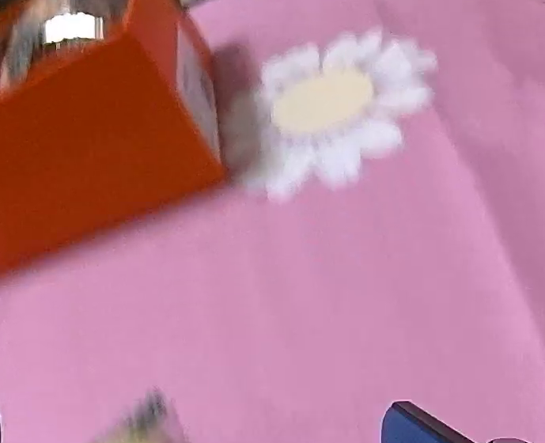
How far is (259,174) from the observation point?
1.016 feet

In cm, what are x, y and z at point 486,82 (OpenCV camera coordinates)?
(11.5, -7.4, 29.6)

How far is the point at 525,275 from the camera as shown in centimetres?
20.9

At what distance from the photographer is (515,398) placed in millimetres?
178

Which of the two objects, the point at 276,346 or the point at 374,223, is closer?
the point at 276,346

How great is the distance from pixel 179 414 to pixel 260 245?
87mm

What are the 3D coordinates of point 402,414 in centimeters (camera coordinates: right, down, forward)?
(2.9, 4.1, 12.1)

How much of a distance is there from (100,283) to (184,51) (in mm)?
145

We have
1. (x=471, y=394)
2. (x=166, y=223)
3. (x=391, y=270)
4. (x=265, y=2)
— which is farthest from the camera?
(x=265, y=2)

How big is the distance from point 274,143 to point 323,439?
0.175 metres

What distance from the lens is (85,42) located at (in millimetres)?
263

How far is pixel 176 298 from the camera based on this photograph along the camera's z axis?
0.267 m

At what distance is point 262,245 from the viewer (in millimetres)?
272

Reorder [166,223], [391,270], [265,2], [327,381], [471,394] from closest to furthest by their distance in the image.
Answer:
[471,394] < [327,381] < [391,270] < [166,223] < [265,2]

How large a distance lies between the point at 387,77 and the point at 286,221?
11.5cm

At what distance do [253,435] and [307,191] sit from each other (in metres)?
0.125

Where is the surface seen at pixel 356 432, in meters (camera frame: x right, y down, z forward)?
(0.030, 0.071, 0.192)

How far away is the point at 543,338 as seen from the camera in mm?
189

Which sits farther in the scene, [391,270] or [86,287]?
[86,287]

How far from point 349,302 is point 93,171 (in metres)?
0.147

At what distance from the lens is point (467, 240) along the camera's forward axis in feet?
0.757

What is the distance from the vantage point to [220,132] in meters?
0.354
